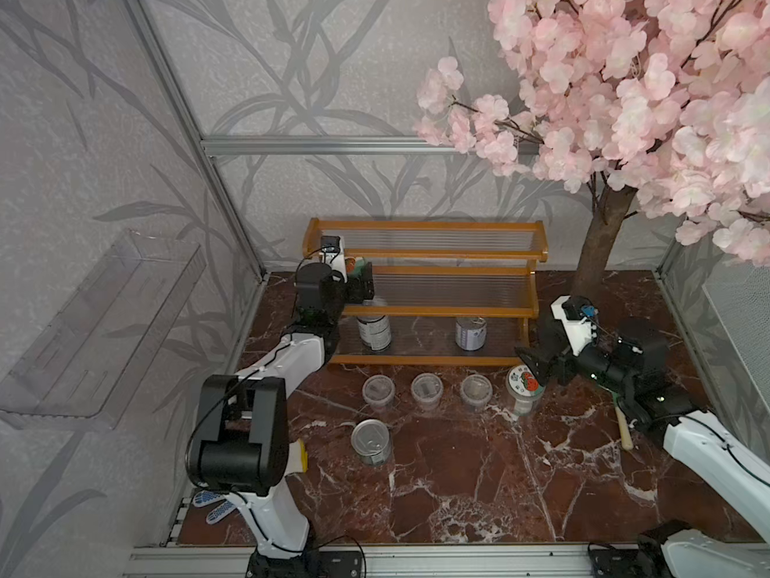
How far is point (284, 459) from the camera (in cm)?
52.9
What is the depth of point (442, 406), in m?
0.964
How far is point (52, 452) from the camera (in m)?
0.628
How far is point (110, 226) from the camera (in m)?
0.735
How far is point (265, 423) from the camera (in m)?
0.493
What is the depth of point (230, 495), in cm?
51.9
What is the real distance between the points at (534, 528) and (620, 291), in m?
0.677
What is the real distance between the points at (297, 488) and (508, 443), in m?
0.438
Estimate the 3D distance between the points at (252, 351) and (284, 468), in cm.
60.8
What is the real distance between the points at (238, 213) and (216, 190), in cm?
8.9
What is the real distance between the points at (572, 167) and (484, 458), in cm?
59.3
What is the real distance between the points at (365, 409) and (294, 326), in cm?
30.4
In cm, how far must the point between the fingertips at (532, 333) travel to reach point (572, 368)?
10.6
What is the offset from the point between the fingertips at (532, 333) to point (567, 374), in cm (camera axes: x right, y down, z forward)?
4.0, 6.1, -8.0
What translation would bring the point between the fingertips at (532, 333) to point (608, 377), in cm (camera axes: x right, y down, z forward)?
9.2, 6.0, -12.0
